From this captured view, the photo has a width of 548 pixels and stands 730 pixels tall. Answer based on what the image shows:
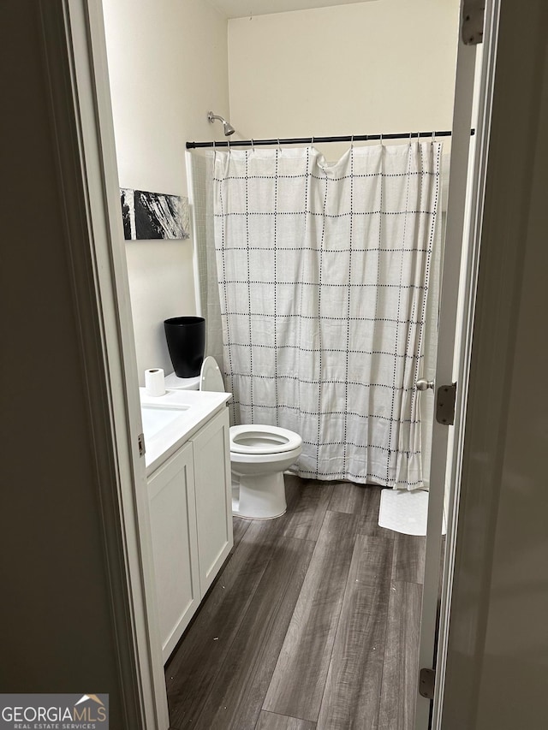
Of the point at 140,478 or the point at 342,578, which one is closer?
the point at 140,478

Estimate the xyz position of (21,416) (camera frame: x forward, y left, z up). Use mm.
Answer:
(1260, 596, -121)

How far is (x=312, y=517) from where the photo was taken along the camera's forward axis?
275 centimetres

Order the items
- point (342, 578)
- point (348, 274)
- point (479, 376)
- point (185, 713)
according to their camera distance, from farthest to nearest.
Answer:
1. point (348, 274)
2. point (342, 578)
3. point (185, 713)
4. point (479, 376)

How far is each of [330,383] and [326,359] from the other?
14cm

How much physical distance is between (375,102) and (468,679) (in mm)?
2990

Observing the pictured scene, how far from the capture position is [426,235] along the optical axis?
2.65 m

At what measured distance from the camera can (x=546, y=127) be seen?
2.81 ft

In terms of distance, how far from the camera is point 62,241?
1.10m

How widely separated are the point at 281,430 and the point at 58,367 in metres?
1.81

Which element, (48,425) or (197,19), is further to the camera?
(197,19)

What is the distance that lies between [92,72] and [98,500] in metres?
0.91

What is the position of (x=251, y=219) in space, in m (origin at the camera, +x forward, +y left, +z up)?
(2.88, 0.12, 0.79)

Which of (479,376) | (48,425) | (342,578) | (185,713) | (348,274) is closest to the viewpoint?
(479,376)

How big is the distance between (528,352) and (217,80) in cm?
288

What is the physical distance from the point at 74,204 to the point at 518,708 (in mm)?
1385

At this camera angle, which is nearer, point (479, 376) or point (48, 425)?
point (479, 376)

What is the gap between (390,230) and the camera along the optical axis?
2.70m

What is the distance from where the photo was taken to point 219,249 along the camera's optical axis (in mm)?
2971

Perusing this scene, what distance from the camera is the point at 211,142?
2.83 meters

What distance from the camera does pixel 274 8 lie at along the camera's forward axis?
309 cm

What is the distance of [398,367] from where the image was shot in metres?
2.84

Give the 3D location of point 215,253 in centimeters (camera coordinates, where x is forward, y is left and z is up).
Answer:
(303, 33, 63)
